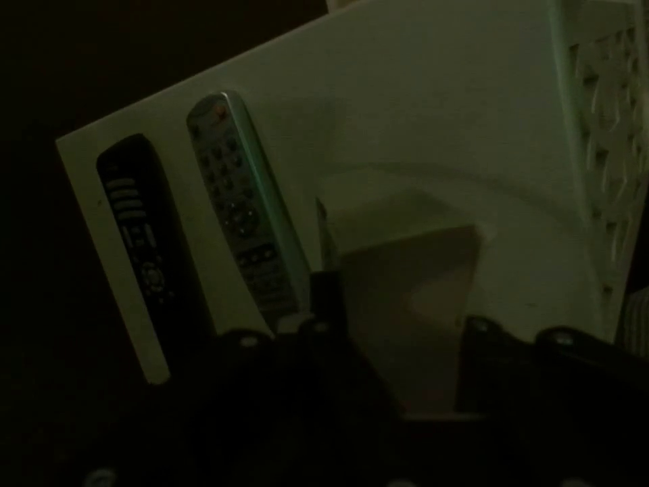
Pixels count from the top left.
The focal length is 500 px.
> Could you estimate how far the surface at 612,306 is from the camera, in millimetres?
380 millimetres
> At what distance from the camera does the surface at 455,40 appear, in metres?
0.236 metres
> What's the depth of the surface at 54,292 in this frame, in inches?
17.6 inches
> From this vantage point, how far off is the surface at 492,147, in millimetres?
242 millimetres
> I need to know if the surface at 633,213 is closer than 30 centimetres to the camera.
No
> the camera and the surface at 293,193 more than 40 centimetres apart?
No
